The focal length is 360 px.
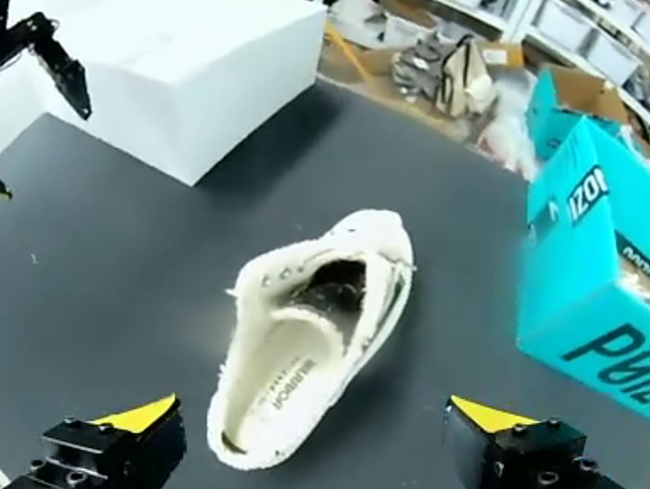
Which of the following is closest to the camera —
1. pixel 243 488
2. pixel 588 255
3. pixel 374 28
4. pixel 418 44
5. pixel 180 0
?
pixel 243 488

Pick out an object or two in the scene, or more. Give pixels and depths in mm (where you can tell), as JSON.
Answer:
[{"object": "white shoebox", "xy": [197, 55], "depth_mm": 312}, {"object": "teal box", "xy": [621, 284], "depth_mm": 214}, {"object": "shoe", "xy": [308, 335]}]

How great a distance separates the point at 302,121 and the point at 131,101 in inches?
9.43

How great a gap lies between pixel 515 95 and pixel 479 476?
6.843ft

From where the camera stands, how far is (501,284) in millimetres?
383

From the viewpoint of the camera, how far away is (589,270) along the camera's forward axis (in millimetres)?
256

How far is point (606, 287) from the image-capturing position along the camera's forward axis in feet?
0.737

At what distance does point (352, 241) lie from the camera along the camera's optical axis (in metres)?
0.285

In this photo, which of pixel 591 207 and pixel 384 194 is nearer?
pixel 591 207

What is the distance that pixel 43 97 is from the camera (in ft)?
1.378

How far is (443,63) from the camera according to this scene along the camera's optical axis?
143.2 cm

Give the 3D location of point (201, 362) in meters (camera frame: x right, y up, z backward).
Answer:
(-0.109, -0.102, -0.289)

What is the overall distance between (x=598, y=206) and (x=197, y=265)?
0.402 meters

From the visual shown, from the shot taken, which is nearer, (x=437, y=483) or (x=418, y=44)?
(x=437, y=483)

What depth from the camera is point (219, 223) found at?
0.372m

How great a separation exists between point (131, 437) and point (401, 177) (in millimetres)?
432

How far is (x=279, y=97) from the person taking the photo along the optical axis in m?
0.473

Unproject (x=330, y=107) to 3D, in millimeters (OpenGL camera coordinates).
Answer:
(8, 207, -516)
